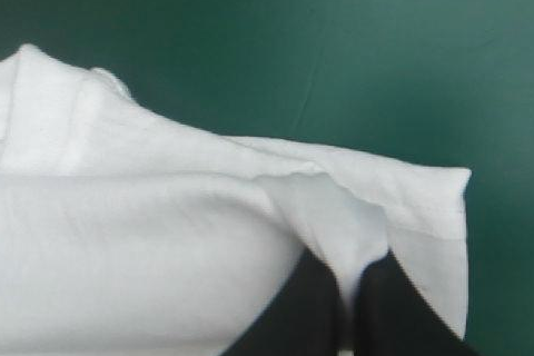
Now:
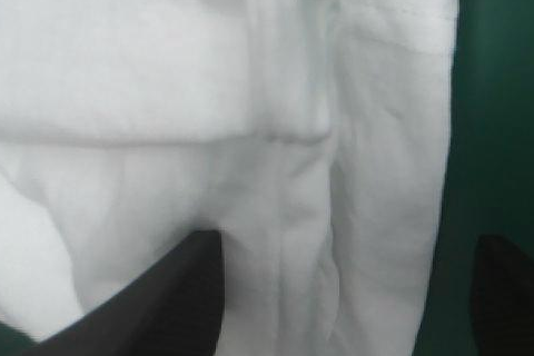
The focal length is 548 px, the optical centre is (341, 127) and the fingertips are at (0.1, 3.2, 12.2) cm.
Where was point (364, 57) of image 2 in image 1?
[394, 242]
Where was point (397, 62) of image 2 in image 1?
[424, 247]
